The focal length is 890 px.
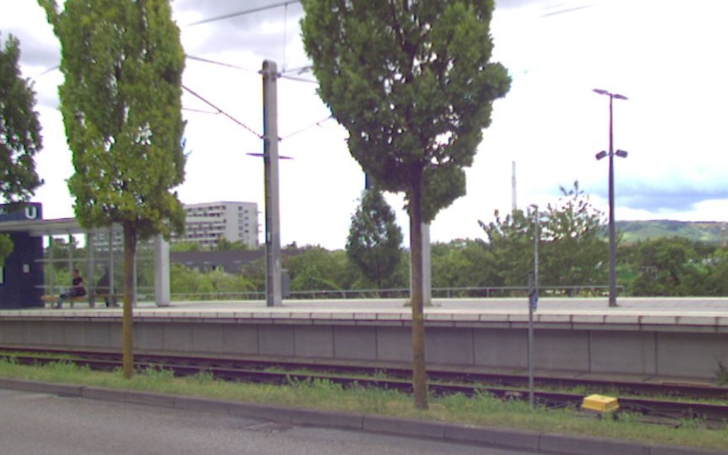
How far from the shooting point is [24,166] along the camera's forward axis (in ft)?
60.3

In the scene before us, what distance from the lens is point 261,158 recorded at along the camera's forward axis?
2340 centimetres

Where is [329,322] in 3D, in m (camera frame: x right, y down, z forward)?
(-0.70, 1.91, 18.27)

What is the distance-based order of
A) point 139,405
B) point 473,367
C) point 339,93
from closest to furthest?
point 339,93 → point 139,405 → point 473,367

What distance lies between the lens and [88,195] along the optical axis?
555 inches

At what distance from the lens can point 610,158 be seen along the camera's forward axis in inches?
690

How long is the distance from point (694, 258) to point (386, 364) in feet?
99.9

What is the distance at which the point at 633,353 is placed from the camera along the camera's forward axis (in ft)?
48.2

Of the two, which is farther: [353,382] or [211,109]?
[211,109]

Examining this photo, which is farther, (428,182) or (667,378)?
(667,378)

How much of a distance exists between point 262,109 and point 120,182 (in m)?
9.32

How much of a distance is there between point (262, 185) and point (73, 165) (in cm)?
962

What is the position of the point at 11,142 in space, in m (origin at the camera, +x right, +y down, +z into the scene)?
(-7.05, -1.62, 18.01)

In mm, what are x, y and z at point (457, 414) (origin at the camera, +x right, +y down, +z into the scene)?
(944, 1842, 8916)

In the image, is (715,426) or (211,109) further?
(211,109)

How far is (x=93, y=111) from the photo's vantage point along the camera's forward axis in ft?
45.7

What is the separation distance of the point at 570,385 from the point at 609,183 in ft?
16.6

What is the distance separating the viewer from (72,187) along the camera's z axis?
556 inches

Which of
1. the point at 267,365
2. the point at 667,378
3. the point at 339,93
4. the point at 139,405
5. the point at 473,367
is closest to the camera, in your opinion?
the point at 339,93

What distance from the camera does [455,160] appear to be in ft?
34.0

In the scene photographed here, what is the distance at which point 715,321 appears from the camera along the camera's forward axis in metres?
13.2

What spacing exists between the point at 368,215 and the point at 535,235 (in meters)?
9.91

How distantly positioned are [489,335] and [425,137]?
7167 mm
